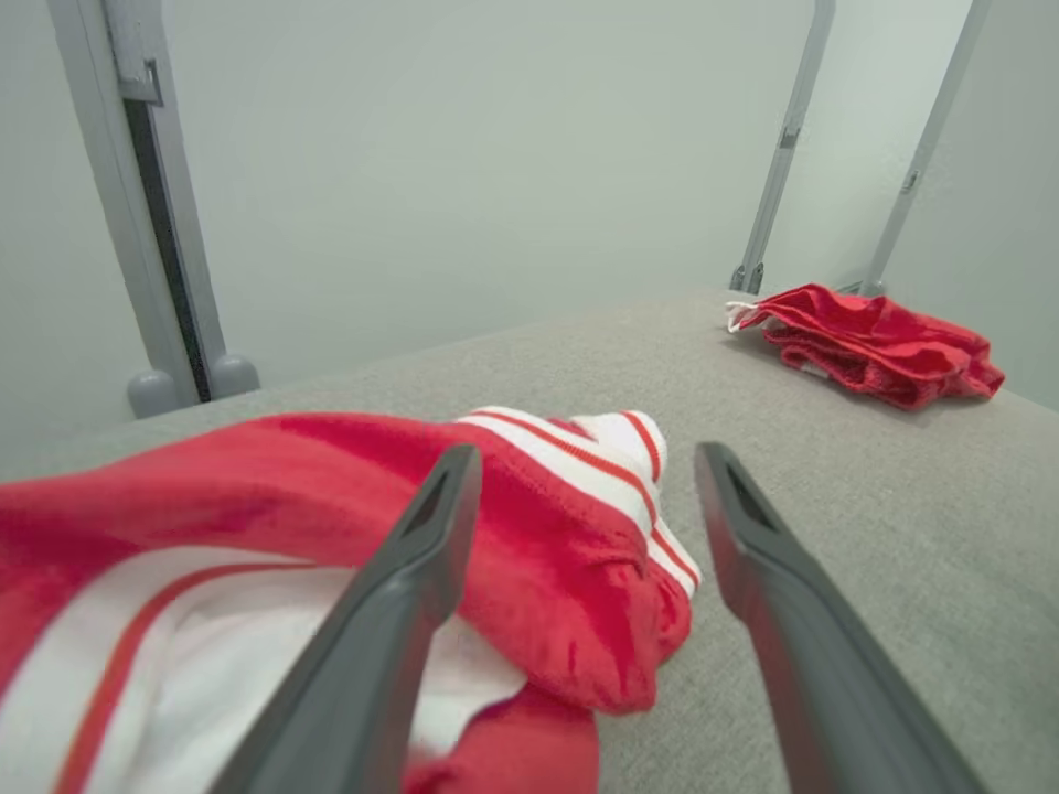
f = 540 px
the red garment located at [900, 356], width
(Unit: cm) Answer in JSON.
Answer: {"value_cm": 6.2}
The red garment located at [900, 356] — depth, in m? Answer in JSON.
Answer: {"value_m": 0.344}
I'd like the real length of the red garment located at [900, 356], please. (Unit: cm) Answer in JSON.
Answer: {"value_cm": 18.5}
